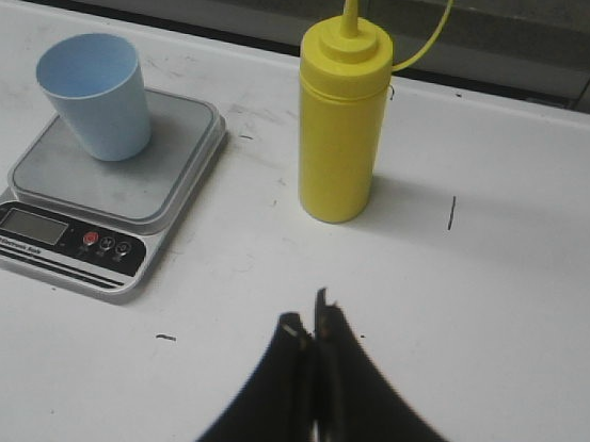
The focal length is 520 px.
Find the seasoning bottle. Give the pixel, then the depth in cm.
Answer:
(338, 125), 35.5 cm

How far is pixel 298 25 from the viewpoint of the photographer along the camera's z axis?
0.558m

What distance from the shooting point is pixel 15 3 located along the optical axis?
641 mm

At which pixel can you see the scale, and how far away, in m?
[105,200], 0.427 m

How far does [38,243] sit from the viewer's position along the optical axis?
422 millimetres

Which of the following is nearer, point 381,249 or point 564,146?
point 381,249

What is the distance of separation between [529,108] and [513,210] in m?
0.137

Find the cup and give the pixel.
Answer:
[98,93]

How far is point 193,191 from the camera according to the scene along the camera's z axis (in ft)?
1.563

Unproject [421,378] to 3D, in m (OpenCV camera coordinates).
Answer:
(0.091, 0.113, 0.381)

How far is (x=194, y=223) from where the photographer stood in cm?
45.7

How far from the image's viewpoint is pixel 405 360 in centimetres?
38.9

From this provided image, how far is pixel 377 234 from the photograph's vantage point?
452 millimetres

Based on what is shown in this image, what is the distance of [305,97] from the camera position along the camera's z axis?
0.354m

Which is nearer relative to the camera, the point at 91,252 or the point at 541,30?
the point at 91,252

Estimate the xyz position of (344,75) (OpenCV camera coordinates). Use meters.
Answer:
(0.030, -0.091, 0.324)

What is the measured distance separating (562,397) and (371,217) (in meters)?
0.196

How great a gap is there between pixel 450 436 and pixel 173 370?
0.198 meters

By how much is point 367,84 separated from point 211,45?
0.323 meters

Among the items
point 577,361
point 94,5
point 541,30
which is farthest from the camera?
point 94,5
